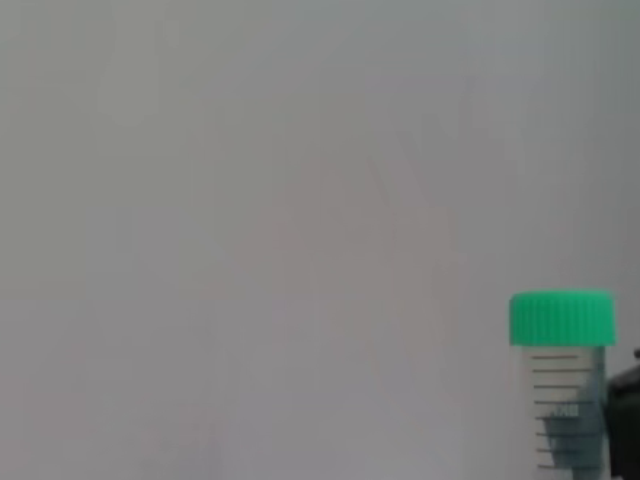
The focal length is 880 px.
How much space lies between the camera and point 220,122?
0.430 metres

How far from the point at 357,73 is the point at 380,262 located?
0.110 m

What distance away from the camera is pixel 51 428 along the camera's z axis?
367mm

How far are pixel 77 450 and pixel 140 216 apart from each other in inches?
4.09

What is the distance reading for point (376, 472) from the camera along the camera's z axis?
1.719ft

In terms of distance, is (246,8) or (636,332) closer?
(246,8)

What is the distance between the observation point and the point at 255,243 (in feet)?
1.470

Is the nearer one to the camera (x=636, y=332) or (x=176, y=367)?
(x=176, y=367)

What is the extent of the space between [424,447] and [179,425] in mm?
201

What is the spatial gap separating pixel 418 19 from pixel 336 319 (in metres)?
0.192

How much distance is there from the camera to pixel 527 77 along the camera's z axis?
0.639 m

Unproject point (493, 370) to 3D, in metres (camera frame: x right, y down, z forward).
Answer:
(0.123, 0.092, 0.618)

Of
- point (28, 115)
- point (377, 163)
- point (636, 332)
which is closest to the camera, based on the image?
point (28, 115)

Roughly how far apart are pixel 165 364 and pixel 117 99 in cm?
12.0

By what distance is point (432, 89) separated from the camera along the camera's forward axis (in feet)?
1.830

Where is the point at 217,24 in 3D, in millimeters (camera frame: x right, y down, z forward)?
(-48, -102, 429)

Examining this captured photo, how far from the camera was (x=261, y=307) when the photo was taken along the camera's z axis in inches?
17.77

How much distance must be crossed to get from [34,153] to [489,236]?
342 mm

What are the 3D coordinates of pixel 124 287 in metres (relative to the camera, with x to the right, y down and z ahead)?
(-0.085, 0.021, 0.391)

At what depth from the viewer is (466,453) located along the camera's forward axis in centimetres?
59.5

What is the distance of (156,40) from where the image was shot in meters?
0.403

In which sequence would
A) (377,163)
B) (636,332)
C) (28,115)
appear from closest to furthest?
(28,115), (377,163), (636,332)

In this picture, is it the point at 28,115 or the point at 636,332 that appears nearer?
the point at 28,115
